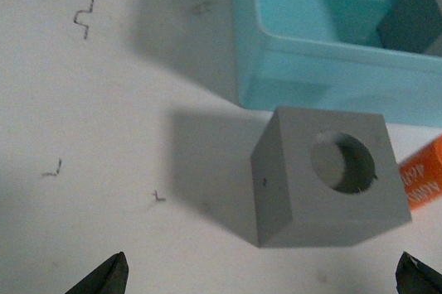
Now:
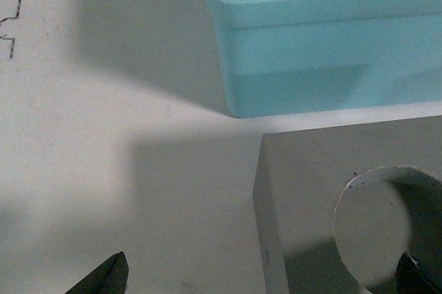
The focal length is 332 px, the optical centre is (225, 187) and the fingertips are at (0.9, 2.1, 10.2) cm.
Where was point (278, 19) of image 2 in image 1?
[292, 49]
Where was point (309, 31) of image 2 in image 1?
[306, 60]
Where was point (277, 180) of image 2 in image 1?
[284, 128]
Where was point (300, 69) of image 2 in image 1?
[294, 81]
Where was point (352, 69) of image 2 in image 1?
[322, 87]
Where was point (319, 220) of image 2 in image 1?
[303, 150]
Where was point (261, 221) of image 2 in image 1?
[260, 164]
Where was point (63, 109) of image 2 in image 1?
[123, 81]
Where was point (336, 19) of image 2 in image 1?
[322, 56]
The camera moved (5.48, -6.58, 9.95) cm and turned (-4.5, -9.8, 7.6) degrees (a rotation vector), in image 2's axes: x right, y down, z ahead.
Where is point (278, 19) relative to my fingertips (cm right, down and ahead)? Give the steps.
Match in image 1: (292, 49)
Lens distortion: small
Corrected for the turn = (292, 49) rotated by (4.5, 9.8, -7.6) degrees = (335, -3)
Parallax in x = 335 - 278 = 57 px
Pixels from centre = 335 - 225 = 110 px
Depth = (focal length · move right - pixels from centre · move ahead) / parallax = (332 · 5.48 - 110 · 9.95) / 57 = (1819.36 - 1094.5) / 57 = 724.86 / 57 = 12.7 cm
Right of the camera = (x - centre x) · depth / focal length = (278 - 225) · 12.7 / 332 = 2.0 cm
Down from the camera = (y - centre y) · depth / focal length = (19 - 187) · 12.7 / 332 = -6.4 cm
From the fingertips = (right, down, depth) - fingertips = (2.0, -6.4, 12.7) - (0.9, 2.1, 10.2) = (1.1, -8.5, 2.5) cm
Between the fingers? no
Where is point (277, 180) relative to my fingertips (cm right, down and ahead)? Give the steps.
Match in image 1: (284, 128)
Lens distortion: small
Corrected for the turn = (284, 128) rotated by (4.5, 9.8, -7.6) degrees = (336, 86)
Parallax in y = 86 - 180 = -94 px
Pixels from centre = 86 - 187 = -101 px
Depth = (focal length · move down - pixels from centre · move ahead) / parallax = (332 · (-6.58) - (-101) · 9.95) / (-94) = (-2184.56 - (-1004.95)) / (-94) = -1179.61 / (-94) = 12.5 cm
Right of the camera = (x - centre x) · depth / focal length = (277 - 225) · 12.5 / 332 = 2.0 cm
Down from the camera = (y - centre y) · depth / focal length = (180 - 187) · 12.5 / 332 = -0.3 cm
From the fingertips = (right, down, depth) - fingertips = (2.0, -0.3, 12.5) - (0.9, 2.1, 10.2) = (1.1, -2.4, 2.3) cm
Between the fingers? no
